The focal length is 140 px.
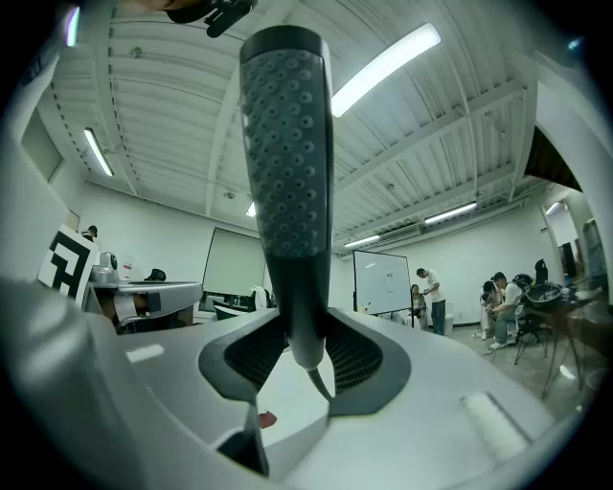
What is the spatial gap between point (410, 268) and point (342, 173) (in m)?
3.48

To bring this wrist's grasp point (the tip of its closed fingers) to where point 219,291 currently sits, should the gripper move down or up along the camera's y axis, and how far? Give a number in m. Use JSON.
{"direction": "down", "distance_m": 1.208}

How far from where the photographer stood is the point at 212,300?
3021 millimetres

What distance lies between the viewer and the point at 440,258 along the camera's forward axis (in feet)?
10.13

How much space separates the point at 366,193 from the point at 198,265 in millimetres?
4042

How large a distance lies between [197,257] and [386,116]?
14.370ft

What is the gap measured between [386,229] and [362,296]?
278.0 centimetres

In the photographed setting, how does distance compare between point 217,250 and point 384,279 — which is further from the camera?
point 217,250

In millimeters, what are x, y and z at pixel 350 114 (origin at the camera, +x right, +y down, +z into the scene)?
(467, -1392, 1257)

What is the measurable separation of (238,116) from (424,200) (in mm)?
3564

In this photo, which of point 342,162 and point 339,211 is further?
point 339,211

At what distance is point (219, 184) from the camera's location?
2.33 meters

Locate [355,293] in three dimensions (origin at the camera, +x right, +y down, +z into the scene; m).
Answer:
(0.622, 0.679, 1.752)

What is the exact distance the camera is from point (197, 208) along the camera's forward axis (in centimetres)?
298.2

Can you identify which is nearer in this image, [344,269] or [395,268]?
[395,268]

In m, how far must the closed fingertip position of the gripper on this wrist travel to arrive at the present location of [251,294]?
2.25

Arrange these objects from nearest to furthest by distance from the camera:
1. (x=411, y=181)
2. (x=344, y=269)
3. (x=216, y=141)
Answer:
(x=216, y=141) → (x=411, y=181) → (x=344, y=269)

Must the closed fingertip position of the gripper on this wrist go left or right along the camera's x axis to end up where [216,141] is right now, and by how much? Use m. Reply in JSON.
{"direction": "left", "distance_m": 1.090}

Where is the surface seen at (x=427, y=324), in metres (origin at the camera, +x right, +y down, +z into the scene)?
(2.872, 2.019, 2.573)

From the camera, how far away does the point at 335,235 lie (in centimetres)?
445.6

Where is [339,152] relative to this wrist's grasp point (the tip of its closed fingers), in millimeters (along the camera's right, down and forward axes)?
(442, -1255, 1664)

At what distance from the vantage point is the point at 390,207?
2888mm

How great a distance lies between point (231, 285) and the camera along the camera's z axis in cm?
336.0

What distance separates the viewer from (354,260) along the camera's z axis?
191.5 cm

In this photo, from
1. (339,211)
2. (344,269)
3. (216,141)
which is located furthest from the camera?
(344,269)

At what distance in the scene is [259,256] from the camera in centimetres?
398.5

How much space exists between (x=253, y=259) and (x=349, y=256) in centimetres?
343.4
